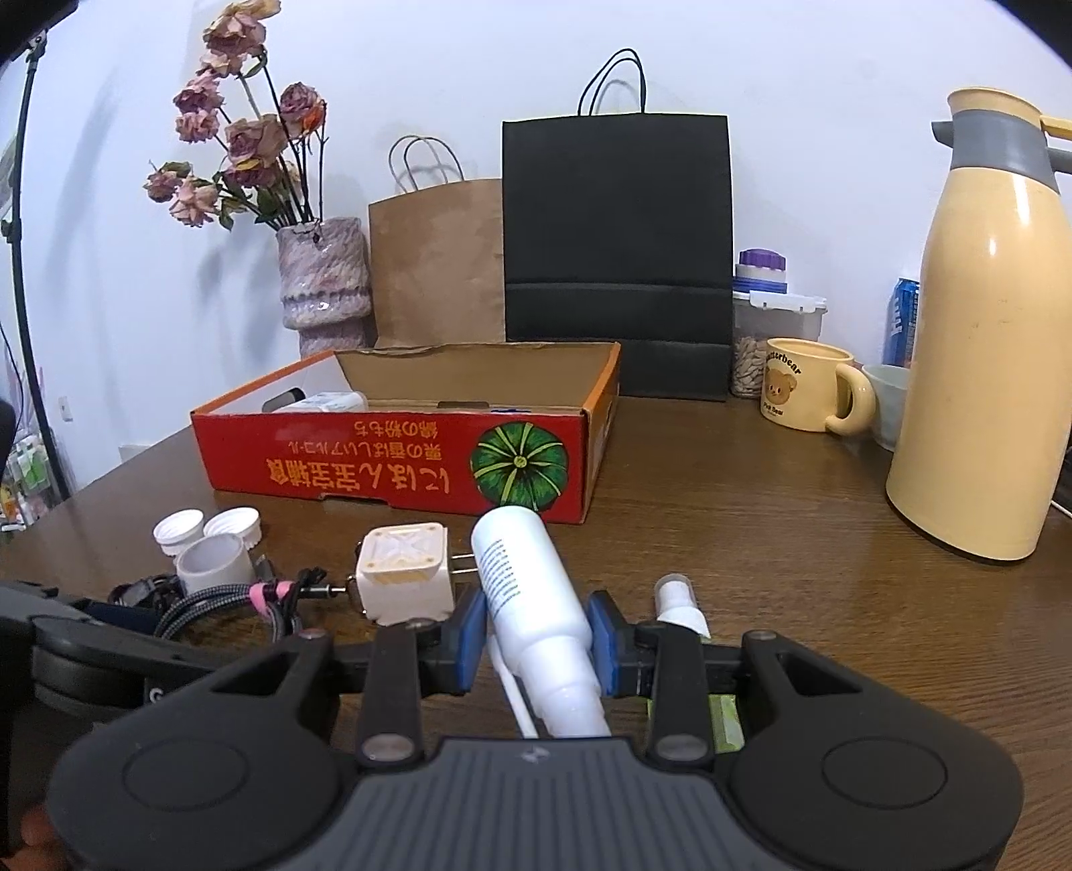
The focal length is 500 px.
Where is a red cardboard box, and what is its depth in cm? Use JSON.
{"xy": [463, 427], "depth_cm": 28.9}
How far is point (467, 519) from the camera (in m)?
0.317
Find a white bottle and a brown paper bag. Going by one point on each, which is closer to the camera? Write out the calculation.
White bottle: at (537, 615), depth ~ 12.8 cm
Brown paper bag: at (437, 240), depth ~ 58.1 cm
Depths: 12.8 < 58.1
Answer: white bottle
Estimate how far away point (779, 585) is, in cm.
23.9
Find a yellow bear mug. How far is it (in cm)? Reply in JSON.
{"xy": [813, 385], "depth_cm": 42.0}
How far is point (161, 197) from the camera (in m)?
0.521
